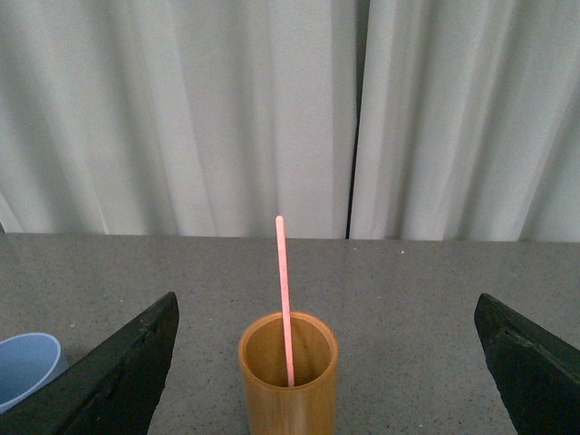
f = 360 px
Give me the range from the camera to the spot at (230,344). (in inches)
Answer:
17.9 in
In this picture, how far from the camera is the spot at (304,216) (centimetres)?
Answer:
64.9 cm
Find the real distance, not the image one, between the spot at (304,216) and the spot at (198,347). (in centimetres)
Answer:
29.5 cm
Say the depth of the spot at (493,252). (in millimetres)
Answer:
618 mm
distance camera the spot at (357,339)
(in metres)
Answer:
0.457 m
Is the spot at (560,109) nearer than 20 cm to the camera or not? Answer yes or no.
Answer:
No
